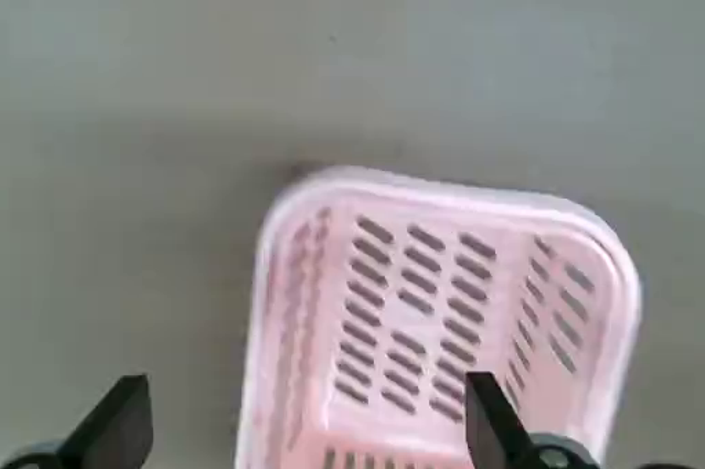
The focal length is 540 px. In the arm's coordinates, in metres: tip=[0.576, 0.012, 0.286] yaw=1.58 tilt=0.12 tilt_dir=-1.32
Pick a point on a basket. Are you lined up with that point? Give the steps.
Basket: pixel (438, 313)
Spot straight below the gripper: (375, 207)
Offset right in the image ≈ 0.052 m
Offset up in the image ≈ -0.088 m
Image right, in the arm's axes = (cos(yaw), sin(yaw)) = (cos(1.58), sin(1.58)) = (-0.009, 1.000)
Image up, in the arm's axes = (-sin(yaw), cos(yaw)) = (-1.000, -0.009)
Move = offset right × image right + offset up × image up = 0.052 × (-0.009, 1.000) + (-0.088) × (-1.000, -0.009) = (0.088, 0.053) m
Target = tip + move = (0.576, 0.012) + (0.088, 0.053) = (0.664, 0.065) m
Distance to move = √(0.088² + 0.053²) = 0.103 m
Lined up (within 0.02 m)? 0.103 ≥ 0.02, so no
